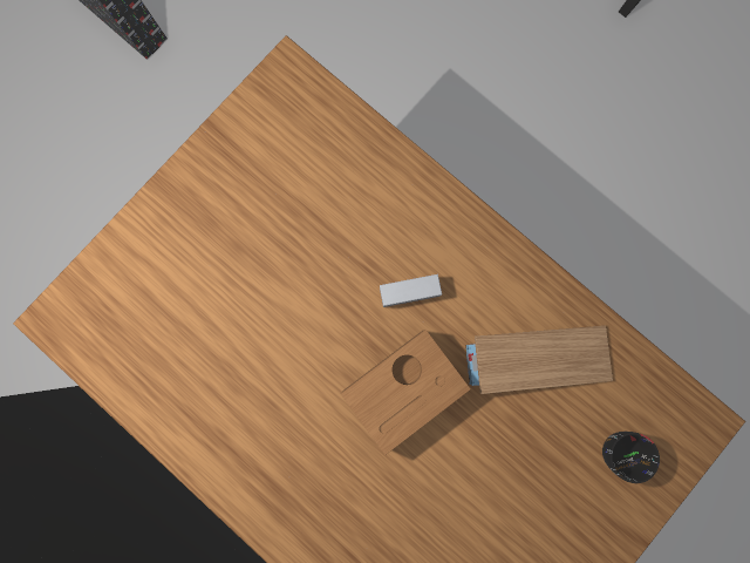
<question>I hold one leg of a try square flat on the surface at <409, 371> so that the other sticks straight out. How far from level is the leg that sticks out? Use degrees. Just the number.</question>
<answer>90</answer>
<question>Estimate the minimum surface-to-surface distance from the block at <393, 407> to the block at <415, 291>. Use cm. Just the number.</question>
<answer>4.7</answer>
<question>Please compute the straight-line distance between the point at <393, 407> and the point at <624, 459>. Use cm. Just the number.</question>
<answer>36.6</answer>
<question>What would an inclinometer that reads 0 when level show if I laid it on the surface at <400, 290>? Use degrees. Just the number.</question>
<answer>0</answer>
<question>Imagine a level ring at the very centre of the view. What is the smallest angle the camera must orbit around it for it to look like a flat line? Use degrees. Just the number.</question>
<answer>84</answer>
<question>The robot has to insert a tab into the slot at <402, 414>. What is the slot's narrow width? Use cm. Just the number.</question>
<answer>1.4</answer>
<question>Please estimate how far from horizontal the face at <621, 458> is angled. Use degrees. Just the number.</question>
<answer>0</answer>
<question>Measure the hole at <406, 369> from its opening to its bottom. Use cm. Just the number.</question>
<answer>2.3</answer>
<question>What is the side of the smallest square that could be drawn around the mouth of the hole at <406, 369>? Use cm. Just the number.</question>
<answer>4.3</answer>
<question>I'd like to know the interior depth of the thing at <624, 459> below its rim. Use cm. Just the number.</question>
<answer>3.8</answer>
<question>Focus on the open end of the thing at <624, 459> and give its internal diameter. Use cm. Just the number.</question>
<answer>6.6</answer>
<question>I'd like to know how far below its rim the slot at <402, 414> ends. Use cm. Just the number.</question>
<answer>0.3</answer>
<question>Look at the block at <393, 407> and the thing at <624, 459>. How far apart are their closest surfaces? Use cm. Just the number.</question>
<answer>22.3</answer>
